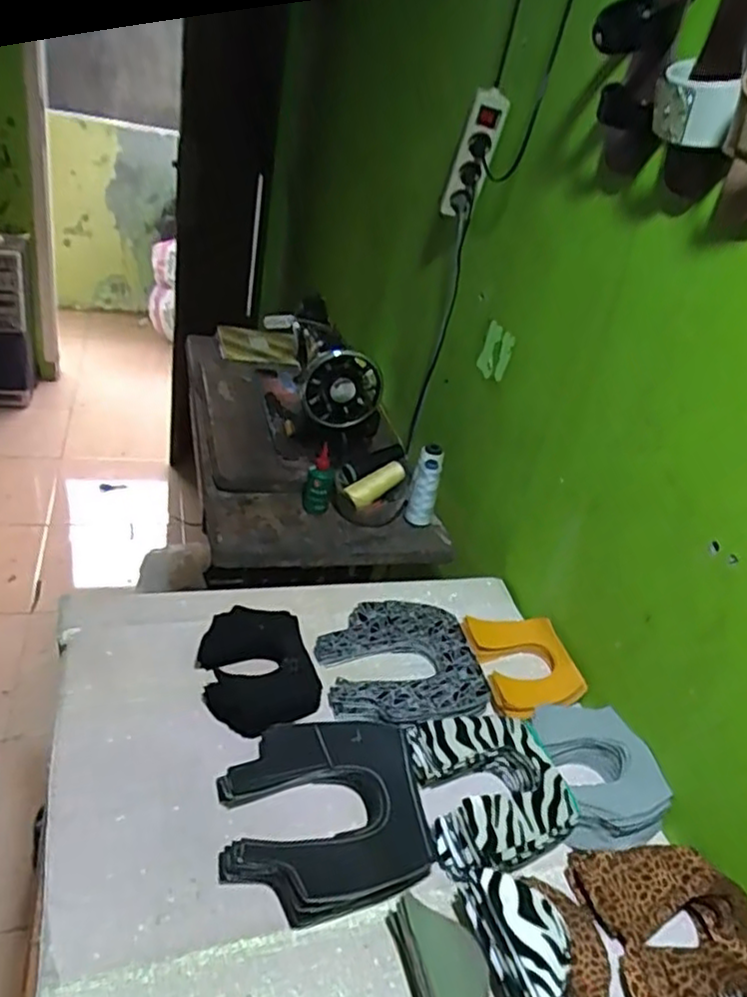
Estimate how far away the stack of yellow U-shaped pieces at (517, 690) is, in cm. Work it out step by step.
Edges: (483, 619), (525, 718)
Actual size ≈ 13.9 cm
Apparent size = √((525 - 483)² + (718 - 619)²) = 108 px
Focal length ≈ 680 px
Distance from the camera = focal length · actual size / apparent size = 680 · 13.9 / 108 = 87.5 cm
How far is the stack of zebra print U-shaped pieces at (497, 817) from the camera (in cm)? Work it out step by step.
Edges: (472, 714), (514, 872)
Actual size ≈ 16.6 cm
Apparent size = √((514 - 472)² + (872 - 714)²) = 163 px
Distance from the camera = focal length · actual size / apparent size = 680 · 16.6 / 163 = 69.3 cm
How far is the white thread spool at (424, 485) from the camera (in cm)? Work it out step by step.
Edges: (431, 444), (417, 527)
Actual size ≈ 14.2 cm
Apparent size = √((431 - 417)² + (527 - 444)²) = 84 px
Distance from the camera = focal length · actual size / apparent size = 680 · 14.2 / 84 = 115.0 cm
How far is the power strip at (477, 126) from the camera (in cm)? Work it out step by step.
Edges: (497, 88), (453, 217)
Actual size ≈ 20.3 cm
Apparent size = √((497 - 453)² + (217 - 88)²) = 136 px
Distance from the camera = focal length · actual size / apparent size = 680 · 20.3 / 136 = 101.5 cm
